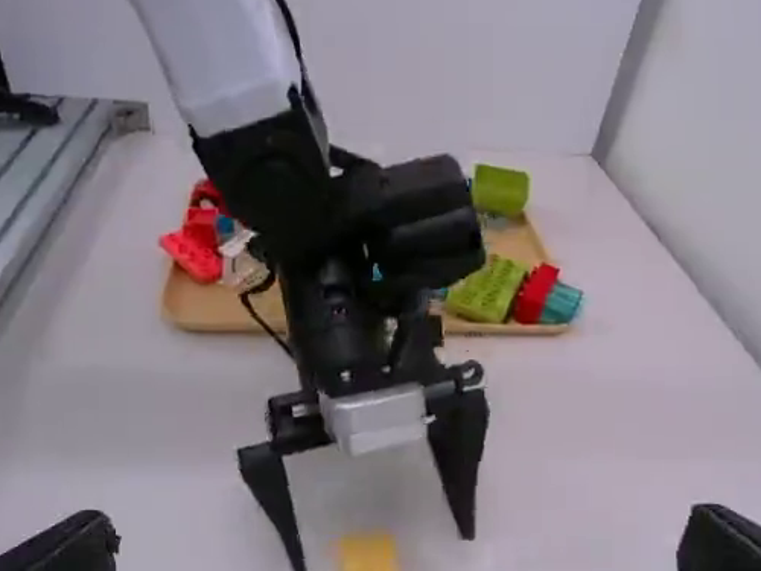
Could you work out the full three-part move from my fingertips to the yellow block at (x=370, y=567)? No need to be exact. left by 2 cm, down by 21 cm and forward by 18 cm
